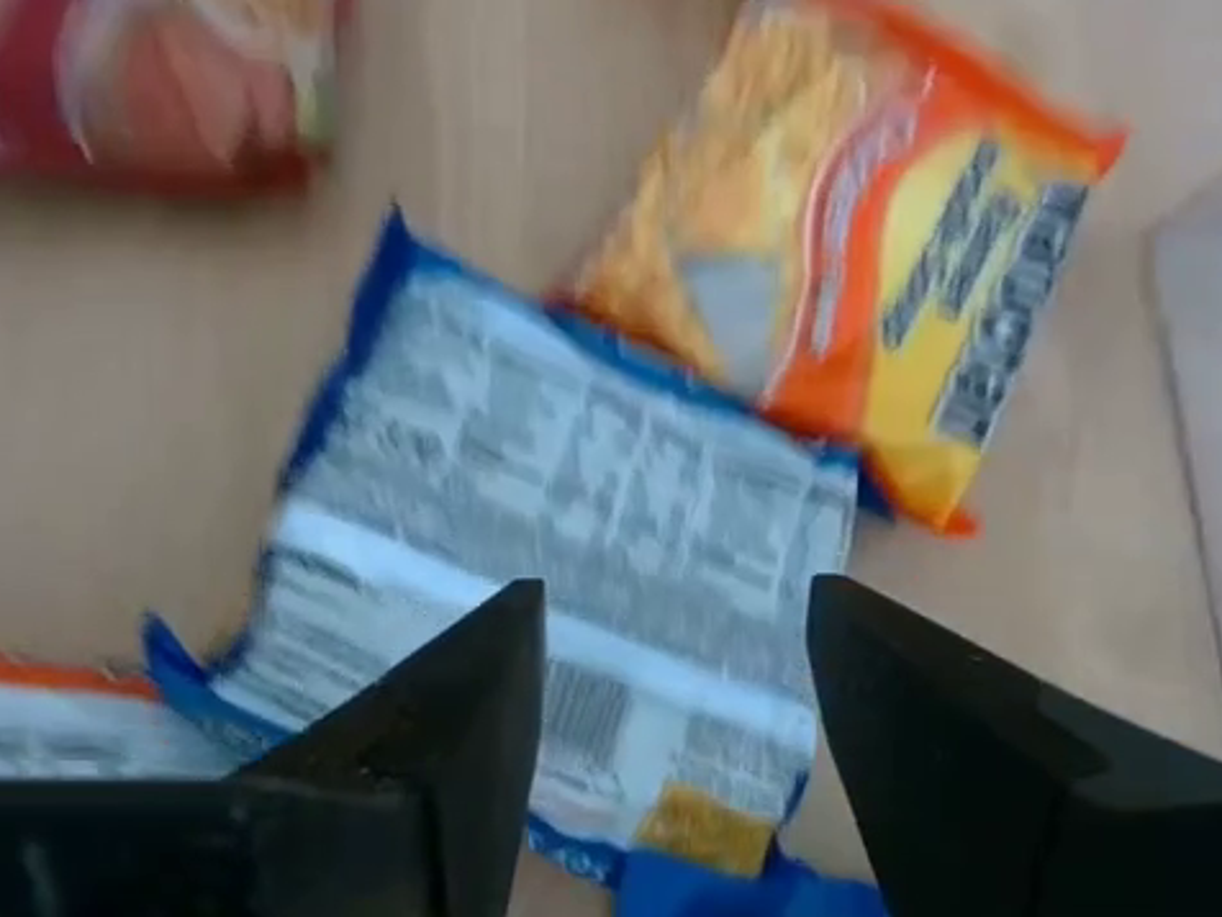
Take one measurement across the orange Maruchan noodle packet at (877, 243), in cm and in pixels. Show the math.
Actual size ≈ 9.8 cm
Opposite edges: (678, 126), (1030, 333)
Apparent size = √((1030 - 678)² + (333 - 126)²) = 408 px
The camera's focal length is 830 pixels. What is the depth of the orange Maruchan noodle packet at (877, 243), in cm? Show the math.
Depth = focal length · actual size / apparent size = 830 · 9.8 / 408 = 19.9 cm
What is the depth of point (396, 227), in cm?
17.1
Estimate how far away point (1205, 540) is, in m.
0.23
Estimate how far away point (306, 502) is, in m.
0.14
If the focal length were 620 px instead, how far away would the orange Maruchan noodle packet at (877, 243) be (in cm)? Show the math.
Depth = focal length · actual size / apparent size = 620 · 9.8 / 408 = 14.9 cm
